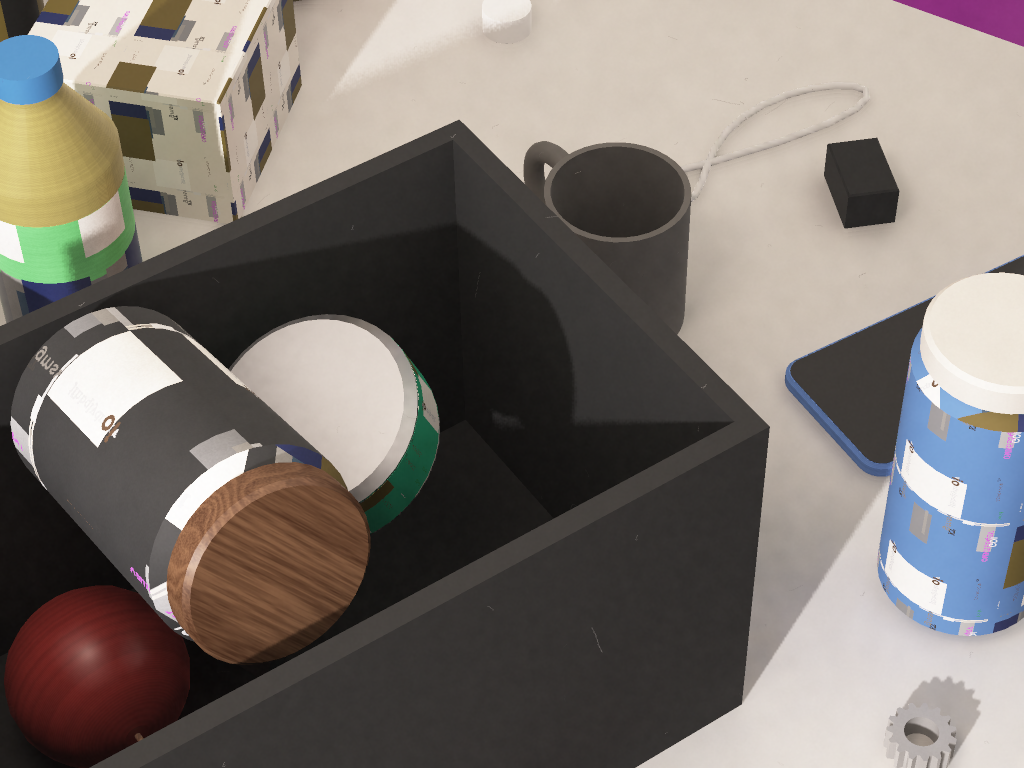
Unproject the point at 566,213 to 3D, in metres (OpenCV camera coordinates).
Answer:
(0.025, -0.079, 1.065)

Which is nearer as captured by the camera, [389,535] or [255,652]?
[255,652]

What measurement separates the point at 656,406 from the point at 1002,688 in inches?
7.93

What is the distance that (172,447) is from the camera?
765 millimetres

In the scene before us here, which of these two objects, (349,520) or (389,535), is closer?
(349,520)

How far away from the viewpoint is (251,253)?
0.887 meters

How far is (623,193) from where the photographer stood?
1.069m

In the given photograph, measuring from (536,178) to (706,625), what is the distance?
29.3cm

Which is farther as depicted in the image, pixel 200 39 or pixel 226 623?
pixel 200 39

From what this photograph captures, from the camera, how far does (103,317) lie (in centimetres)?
83.4

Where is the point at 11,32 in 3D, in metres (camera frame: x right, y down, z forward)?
(-0.251, -0.176, 1.153)

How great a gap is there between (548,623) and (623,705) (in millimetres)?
85

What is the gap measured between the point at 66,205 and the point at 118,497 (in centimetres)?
24.7

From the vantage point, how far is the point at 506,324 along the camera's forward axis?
948mm

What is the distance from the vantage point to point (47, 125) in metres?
0.969

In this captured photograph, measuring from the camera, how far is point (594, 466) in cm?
93.3

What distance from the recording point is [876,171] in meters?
1.115
